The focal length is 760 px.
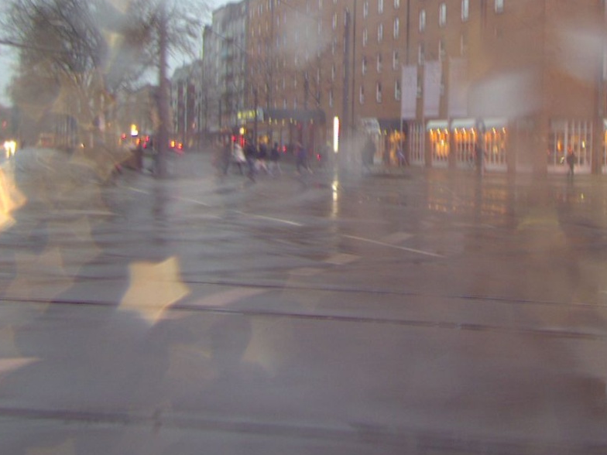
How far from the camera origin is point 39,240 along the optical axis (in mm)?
12029

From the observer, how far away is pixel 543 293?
27.8 feet

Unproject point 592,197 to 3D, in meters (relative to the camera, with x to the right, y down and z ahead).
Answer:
(19.16, -1.91, 50.25)

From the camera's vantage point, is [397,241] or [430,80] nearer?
[397,241]

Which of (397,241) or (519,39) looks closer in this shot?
(397,241)

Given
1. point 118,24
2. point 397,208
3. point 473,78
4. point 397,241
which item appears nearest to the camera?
point 397,241

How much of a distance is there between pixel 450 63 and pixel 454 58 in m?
0.49

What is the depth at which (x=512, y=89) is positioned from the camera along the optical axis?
176 feet

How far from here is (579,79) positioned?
5293cm

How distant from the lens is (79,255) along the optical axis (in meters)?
10.5

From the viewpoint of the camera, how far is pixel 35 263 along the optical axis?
9.94 meters

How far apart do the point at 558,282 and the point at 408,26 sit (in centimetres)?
6091

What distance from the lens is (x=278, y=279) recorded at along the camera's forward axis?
9.04 m

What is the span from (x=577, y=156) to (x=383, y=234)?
45.1 metres

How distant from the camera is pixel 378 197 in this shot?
43270 mm

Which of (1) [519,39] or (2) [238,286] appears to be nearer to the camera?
(2) [238,286]

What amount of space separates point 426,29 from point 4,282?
59522 mm

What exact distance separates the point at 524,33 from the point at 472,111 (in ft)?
25.9

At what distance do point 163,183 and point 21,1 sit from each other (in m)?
28.3

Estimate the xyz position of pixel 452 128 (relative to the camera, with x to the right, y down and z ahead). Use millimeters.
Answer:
(12069, -7778, 61179)

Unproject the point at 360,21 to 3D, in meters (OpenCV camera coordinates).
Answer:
(5.77, -20.15, 75.91)

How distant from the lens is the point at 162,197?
34.2m

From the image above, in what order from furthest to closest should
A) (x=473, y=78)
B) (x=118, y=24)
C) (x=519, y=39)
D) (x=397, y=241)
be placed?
(x=473, y=78), (x=519, y=39), (x=118, y=24), (x=397, y=241)
